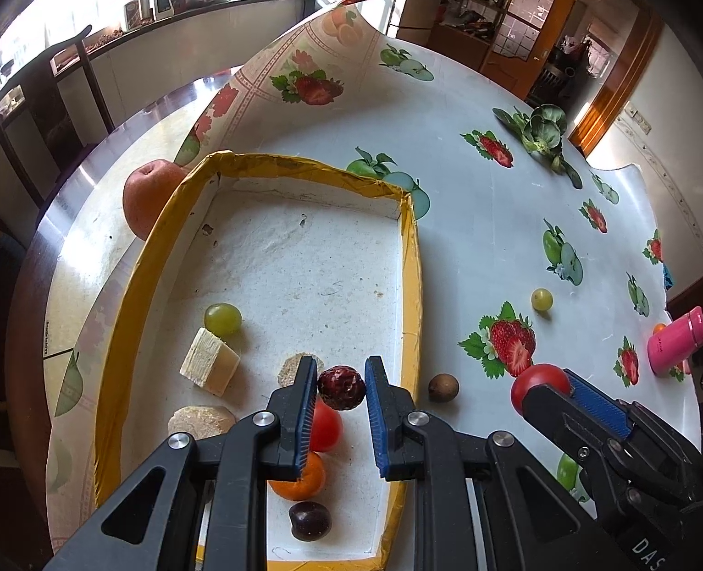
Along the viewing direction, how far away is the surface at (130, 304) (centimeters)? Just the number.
14.1
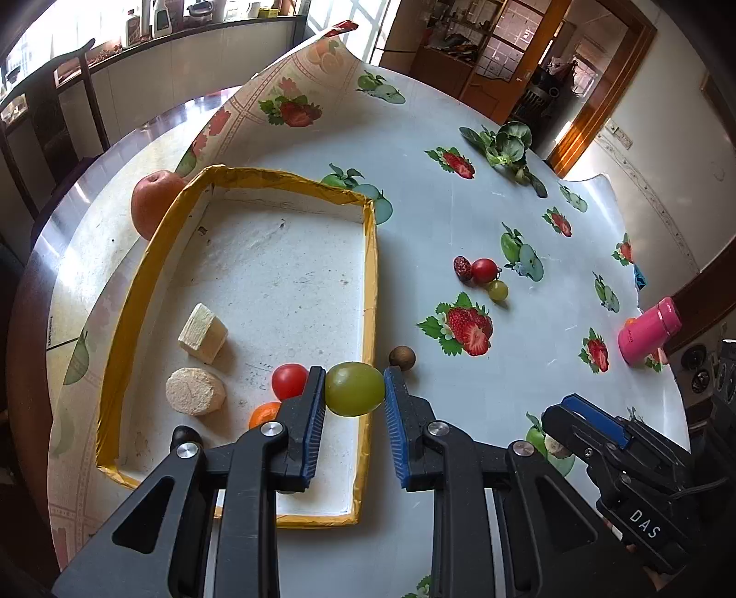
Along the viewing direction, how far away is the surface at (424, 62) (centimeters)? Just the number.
139.4
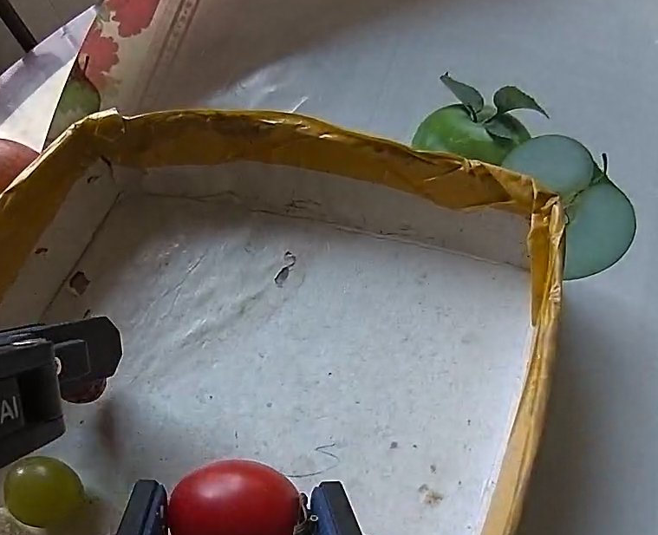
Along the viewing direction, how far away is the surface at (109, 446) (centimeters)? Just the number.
15.9
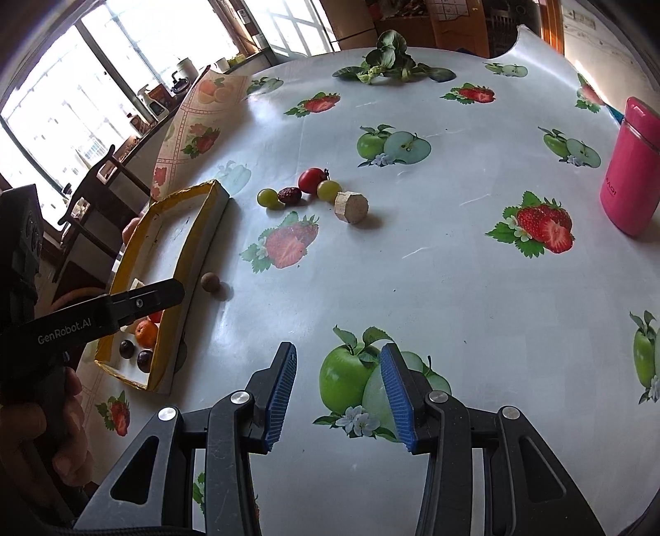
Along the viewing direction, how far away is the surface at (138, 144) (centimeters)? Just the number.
84.5
